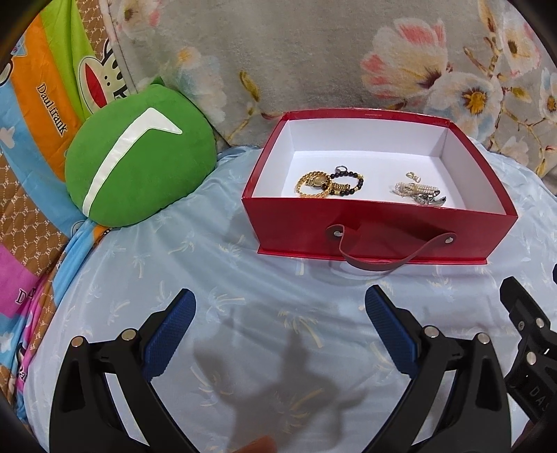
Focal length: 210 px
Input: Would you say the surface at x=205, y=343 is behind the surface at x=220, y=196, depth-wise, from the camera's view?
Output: No
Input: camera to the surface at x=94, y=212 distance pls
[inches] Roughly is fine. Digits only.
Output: 12
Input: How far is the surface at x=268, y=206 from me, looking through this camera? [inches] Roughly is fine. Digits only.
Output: 8
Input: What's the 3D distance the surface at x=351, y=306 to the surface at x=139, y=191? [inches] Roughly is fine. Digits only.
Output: 16
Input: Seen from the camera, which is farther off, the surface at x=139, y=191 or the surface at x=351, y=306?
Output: surface at x=139, y=191
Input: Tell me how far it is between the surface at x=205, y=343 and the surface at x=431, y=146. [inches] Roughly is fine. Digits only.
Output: 19
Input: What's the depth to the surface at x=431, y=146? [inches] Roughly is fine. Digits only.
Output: 13
